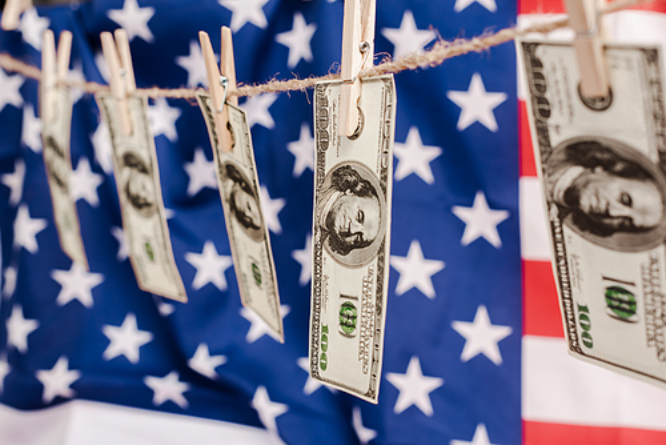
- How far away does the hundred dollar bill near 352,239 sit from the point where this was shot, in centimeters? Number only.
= 28.4
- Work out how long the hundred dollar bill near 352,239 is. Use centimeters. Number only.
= 15.7
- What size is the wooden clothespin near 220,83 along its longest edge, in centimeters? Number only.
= 6.9
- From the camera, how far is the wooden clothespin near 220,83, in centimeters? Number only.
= 31.5
